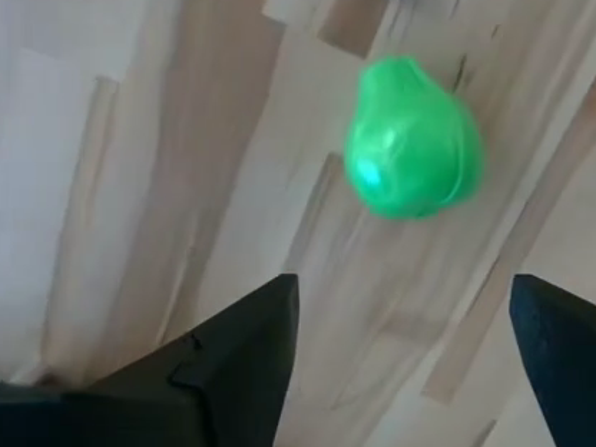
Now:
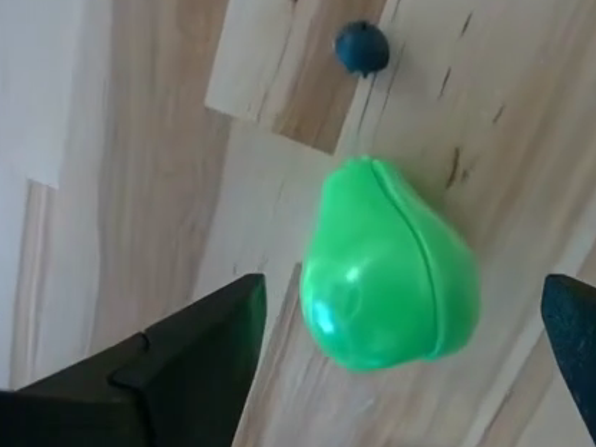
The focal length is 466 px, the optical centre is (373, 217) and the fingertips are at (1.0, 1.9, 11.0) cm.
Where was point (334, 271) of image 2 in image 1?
[376, 133]
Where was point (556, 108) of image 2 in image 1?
[538, 28]
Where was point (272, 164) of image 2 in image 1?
[315, 65]
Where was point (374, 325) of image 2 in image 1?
[412, 167]
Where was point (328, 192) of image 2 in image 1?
[370, 78]
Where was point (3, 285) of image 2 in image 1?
[60, 177]
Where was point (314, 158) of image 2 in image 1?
[350, 61]
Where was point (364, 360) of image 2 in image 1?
[400, 199]
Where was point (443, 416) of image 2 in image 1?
[441, 288]
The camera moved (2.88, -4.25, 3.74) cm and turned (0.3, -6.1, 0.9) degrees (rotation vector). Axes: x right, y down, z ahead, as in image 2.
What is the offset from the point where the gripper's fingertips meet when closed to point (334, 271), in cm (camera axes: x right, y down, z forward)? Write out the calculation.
Match in image 1: (376, 133)
Lens distortion: small
Corrected for the turn = (376, 133) rotated by (-0.3, 6.1, -0.9) degrees = (424, 135)
Disparity in y = 135 - 271 = -136 px
Pixels from centre = 135 - 217 = -82 px
Depth = (focal length * move down - pixels from centre * move ahead) / disparity = (466 * (-4.25) - (-82) * 3.74) / (-136) = (-1980.5 - (-306.68)) / (-136) = -1673.82 / (-136) = 12.3 cm
Right of the camera = (x - centre x) * depth / focal length = (334 - 373) * 12.3 / 466 = -1.0 cm
Down from the camera = (y - centre y) * depth / focal length = (271 - 217) * 12.3 / 466 = 1.4 cm
Offset = (right, down, depth) - fingertips = (-1.0, 1.4, 12.3) - (1.0, 1.9, 11.0) = (-2.0, -0.5, 1.3) cm
Would closing now pinch that exact spot? maybe
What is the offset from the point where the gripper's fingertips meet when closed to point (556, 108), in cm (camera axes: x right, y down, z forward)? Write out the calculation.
Match in image 1: (538, 28)
Lens distortion: small
Corrected for the turn = (538, 28) rotated by (-0.3, 6.1, -0.9) degrees = (593, 19)
Disparity in y = 19 - 108 = -89 px
Pixels from centre = 19 - 217 = -198 px
Depth = (focal length * move down - pixels from centre * move ahead) / disparity = (466 * (-4.25) - (-198) * 3.74) / (-89) = (-1980.5 - (-740.52)) / (-89) = -1239.98 / (-89) = 13.9 cm
Right of the camera = (x - centre x) * depth / focal length = (556 - 373) * 13.9 / 466 = 5.5 cm
Down from the camera = (y - centre y) * depth / focal length = (108 - 217) * 13.9 / 466 = -3.3 cm
Offset = (right, down, depth) - fingertips = (5.5, -3.3, 13.9) - (1.0, 1.9, 11.0) = (4.5, -5.2, 2.9) cm
Would closing now pinch that exact spot? no
